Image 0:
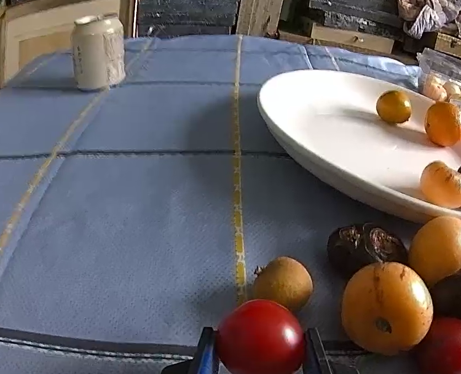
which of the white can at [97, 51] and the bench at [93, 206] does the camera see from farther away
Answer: The white can.
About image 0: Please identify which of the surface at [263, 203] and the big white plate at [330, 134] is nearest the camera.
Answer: The surface at [263, 203].
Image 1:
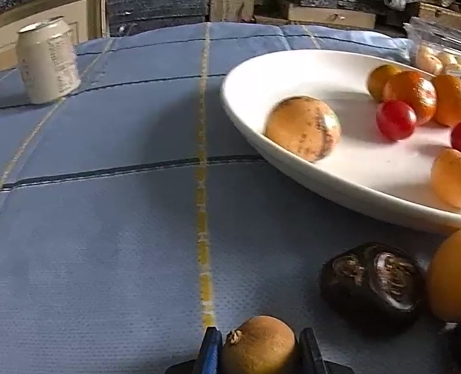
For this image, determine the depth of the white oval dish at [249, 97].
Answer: Approximately 24.3 cm.
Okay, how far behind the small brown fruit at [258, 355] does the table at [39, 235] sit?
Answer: Approximately 7.6 cm.
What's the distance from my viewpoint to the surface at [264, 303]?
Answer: Approximately 14.0 cm.
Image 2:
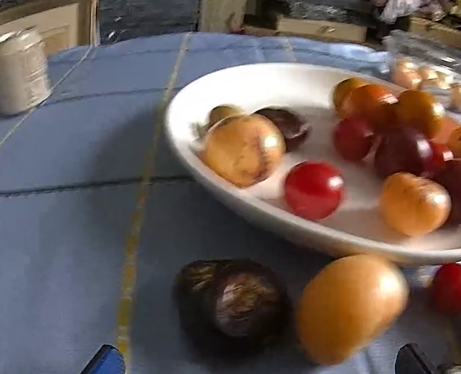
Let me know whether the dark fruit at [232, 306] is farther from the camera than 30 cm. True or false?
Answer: False.
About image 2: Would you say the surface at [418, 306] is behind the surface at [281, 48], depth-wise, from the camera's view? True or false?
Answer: False.
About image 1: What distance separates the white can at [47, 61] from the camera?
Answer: Approximately 30.0 cm.
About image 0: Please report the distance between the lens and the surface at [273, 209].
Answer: Approximately 22.1 cm.
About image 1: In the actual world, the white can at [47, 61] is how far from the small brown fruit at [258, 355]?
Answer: Approximately 34.0 cm.
